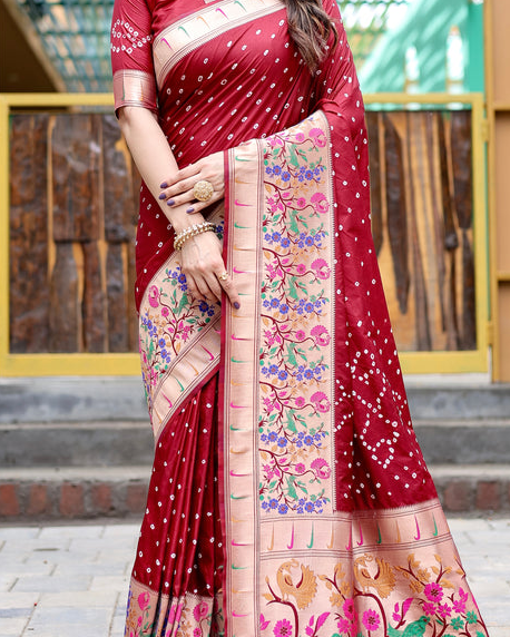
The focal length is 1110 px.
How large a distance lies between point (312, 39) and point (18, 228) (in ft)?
9.29

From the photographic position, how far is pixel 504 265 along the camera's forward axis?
481 cm

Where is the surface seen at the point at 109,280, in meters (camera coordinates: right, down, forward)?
(-0.64, -0.17, 4.88)

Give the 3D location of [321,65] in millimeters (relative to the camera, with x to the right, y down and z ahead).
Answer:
(138, -528, 2290)

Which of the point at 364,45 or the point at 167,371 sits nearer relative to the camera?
the point at 167,371

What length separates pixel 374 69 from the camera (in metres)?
12.0

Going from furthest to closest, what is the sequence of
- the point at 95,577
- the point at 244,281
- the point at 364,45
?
the point at 364,45
the point at 95,577
the point at 244,281

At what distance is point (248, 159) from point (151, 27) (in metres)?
0.36

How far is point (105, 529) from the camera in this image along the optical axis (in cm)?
407

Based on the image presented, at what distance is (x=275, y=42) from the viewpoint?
2.23 meters

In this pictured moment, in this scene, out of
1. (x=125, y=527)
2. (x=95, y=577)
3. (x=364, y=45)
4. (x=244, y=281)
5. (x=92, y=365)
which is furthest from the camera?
(x=364, y=45)

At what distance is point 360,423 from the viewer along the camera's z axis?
7.31 feet

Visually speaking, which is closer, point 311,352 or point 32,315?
point 311,352

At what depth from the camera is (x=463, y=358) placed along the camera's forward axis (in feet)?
16.2

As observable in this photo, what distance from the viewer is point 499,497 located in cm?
423

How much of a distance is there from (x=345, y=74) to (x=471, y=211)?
9.07ft

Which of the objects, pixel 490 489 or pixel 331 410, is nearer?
pixel 331 410

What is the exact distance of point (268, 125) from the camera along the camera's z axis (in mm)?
2254

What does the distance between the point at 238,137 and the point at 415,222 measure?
2.84m

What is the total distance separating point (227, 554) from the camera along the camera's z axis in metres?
2.12

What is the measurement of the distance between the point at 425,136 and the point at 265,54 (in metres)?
2.86

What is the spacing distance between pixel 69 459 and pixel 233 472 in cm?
240

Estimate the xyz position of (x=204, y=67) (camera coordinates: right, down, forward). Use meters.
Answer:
(-0.10, -0.50, 2.21)
